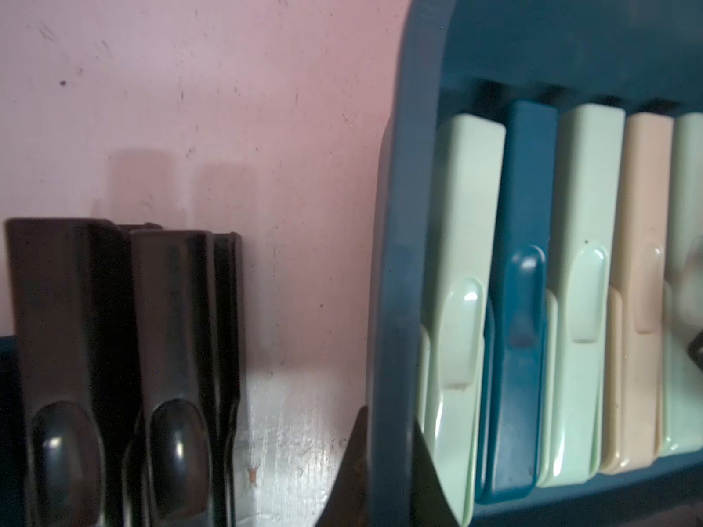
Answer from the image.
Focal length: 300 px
| distance from camera to the teal bar seen at (x=523, y=205) (centimetres) | 10.2 |
| camera-to-beige bar seen at (x=642, y=218) distance (centimetres) | 10.8 |
| more distant: the point at (x=279, y=164) or the point at (x=182, y=509) | point at (x=279, y=164) |
| the mint bar seen at (x=462, y=255) distance to camera (centimetres) | 9.6 |
| camera-to-point at (x=99, y=206) distance (centimetres) | 11.6 |
| the point at (x=245, y=288) observed depth (centimetres) | 12.6 |
| the point at (x=452, y=355) distance from viewpoint (centimetres) | 9.9 |
